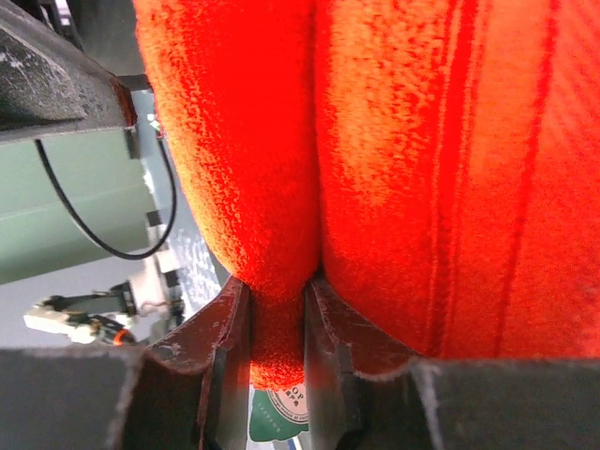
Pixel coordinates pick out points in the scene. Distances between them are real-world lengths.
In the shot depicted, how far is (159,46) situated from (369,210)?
0.193 feet

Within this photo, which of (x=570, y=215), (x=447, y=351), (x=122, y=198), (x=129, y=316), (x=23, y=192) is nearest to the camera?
(x=570, y=215)

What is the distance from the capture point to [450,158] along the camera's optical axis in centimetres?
7.7

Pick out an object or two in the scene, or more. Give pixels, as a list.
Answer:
- green tag (287,409)

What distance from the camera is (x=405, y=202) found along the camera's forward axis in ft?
0.286

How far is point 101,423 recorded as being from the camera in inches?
1.30

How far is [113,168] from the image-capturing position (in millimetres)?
1474

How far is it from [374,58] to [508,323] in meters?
0.061

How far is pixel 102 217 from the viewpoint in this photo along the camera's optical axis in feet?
5.262

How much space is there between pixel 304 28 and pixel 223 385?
7.6 centimetres

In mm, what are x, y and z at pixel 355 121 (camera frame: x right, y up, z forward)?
(12, 22, 86)

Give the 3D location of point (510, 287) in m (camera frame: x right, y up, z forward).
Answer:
(0.042, -0.012, 0.082)

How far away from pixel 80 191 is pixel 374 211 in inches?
63.89

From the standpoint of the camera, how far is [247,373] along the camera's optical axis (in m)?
0.121

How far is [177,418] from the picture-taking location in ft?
0.161

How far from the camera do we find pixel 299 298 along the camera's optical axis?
0.122 metres

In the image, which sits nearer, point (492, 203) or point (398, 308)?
point (492, 203)

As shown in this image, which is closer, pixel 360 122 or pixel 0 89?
pixel 360 122
